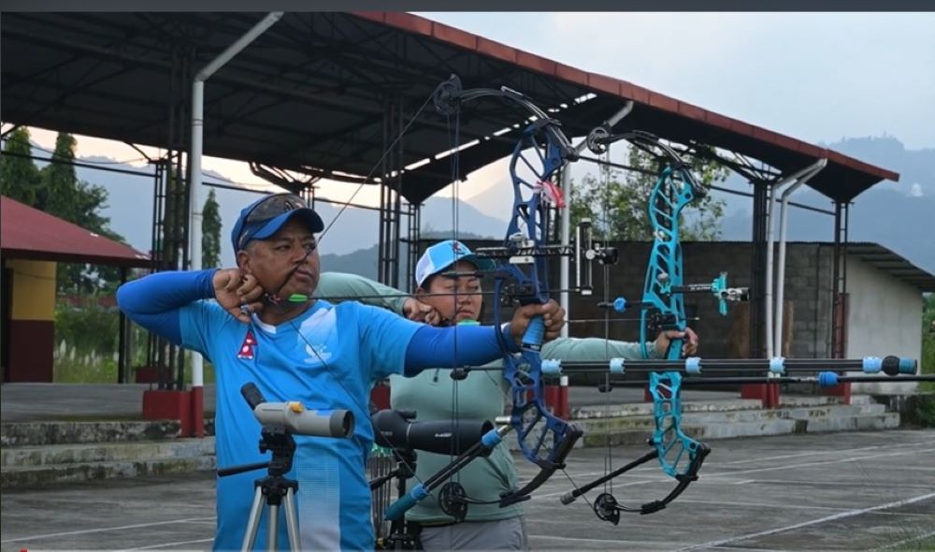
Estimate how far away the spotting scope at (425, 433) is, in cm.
401.2
